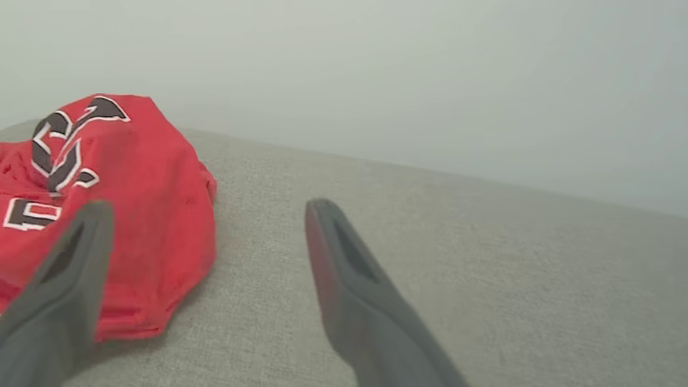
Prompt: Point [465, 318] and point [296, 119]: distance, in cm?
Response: 41.0 centimetres

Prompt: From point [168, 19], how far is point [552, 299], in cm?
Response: 52.2 centimetres

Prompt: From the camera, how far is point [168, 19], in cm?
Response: 59.4 centimetres

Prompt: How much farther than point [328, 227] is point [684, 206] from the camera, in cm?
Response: 61.0 centimetres

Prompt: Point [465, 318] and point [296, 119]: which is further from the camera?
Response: point [296, 119]

